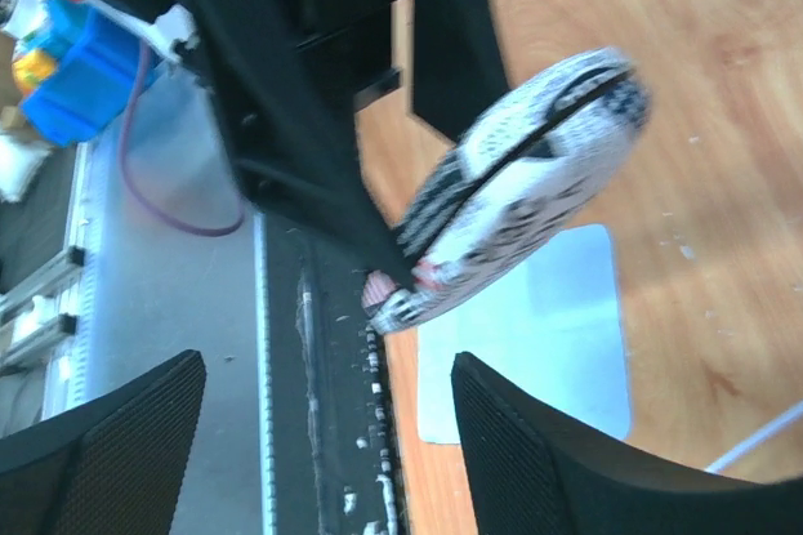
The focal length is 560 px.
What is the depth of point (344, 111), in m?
0.227
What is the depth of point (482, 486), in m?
0.120
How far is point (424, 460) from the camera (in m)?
0.383
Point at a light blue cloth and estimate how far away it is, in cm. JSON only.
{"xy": [540, 328], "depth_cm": 35.6}
